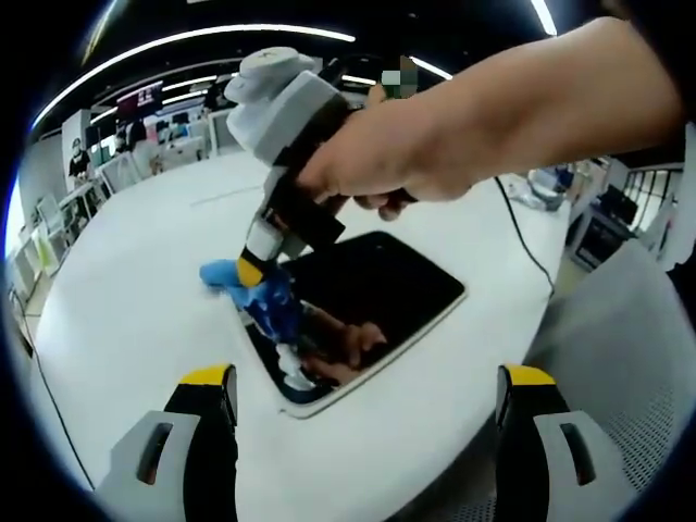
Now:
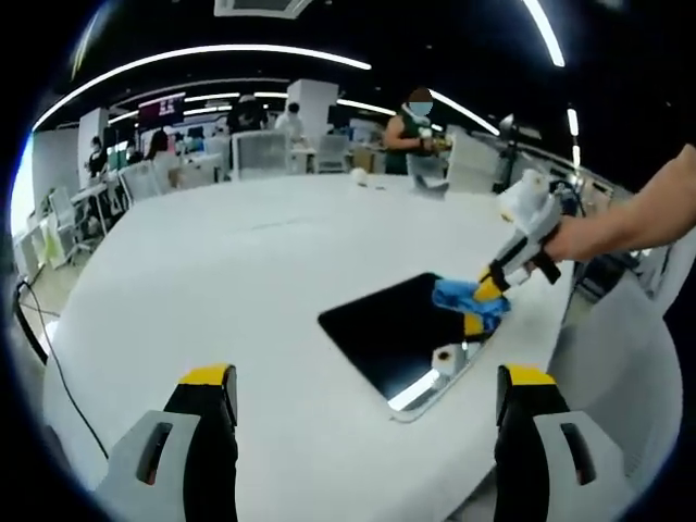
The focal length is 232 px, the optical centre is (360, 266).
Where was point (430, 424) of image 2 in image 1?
[333, 425]
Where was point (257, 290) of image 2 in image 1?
[186, 262]
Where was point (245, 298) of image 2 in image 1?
[174, 271]
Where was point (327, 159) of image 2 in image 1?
hidden
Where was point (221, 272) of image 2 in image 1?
[162, 248]
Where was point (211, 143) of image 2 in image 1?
[195, 126]
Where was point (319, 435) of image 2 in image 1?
hidden
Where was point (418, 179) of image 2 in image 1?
hidden
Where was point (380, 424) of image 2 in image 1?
[268, 415]
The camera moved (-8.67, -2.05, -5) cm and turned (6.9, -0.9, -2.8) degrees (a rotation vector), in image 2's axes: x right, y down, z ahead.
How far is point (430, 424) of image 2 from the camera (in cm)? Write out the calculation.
Match in image 1: (333, 425)
Lens distortion: too large to triangulate
Depth ≈ 16.9 cm
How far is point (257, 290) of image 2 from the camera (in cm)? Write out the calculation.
Match in image 1: (186, 262)
Lens distortion: too large to triangulate
Depth ≈ 30.2 cm
